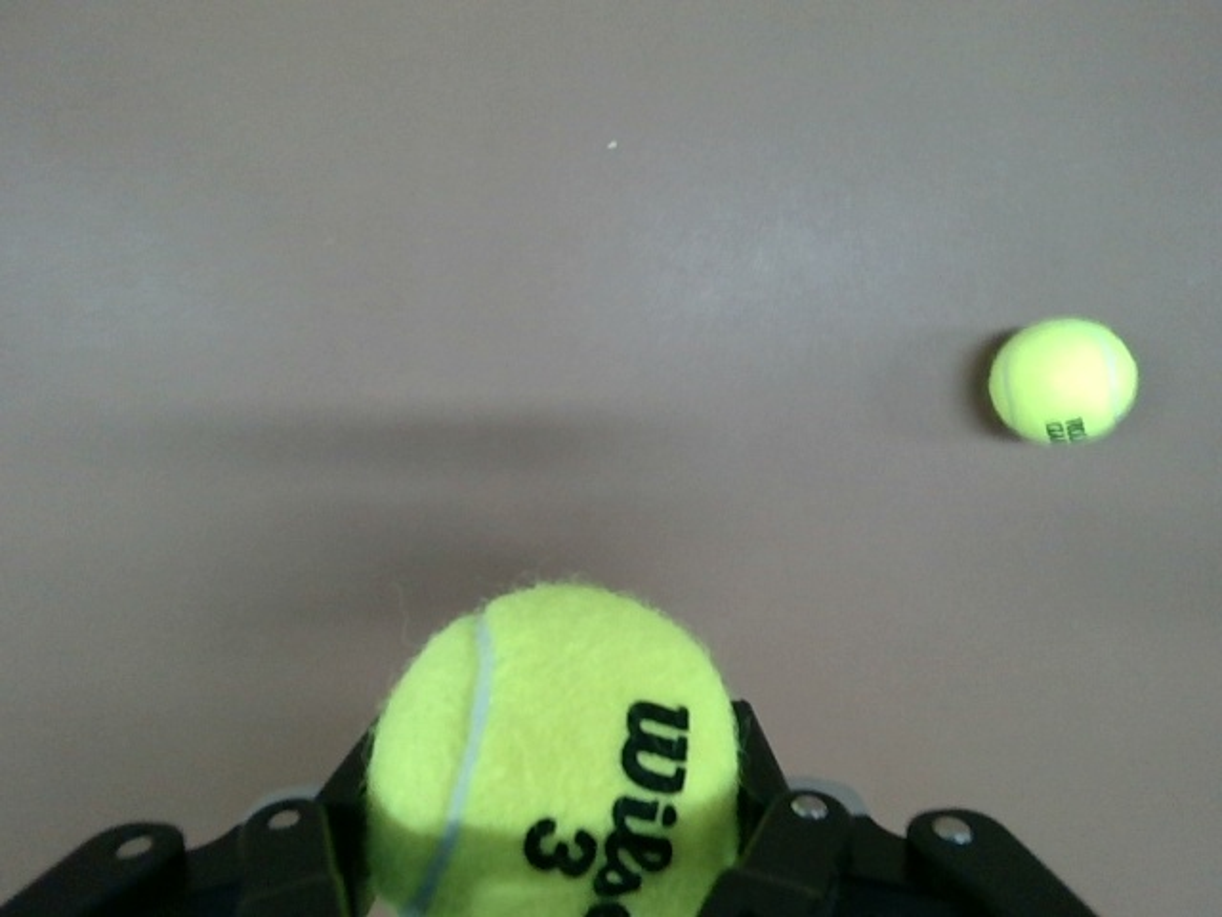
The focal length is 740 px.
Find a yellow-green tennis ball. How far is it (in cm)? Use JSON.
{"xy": [1062, 381], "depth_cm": 37.3}
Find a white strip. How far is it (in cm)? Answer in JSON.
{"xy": [434, 874], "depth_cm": 10.6}
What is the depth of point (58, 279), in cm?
42.5
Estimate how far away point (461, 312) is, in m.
0.42
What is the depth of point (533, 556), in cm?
44.6
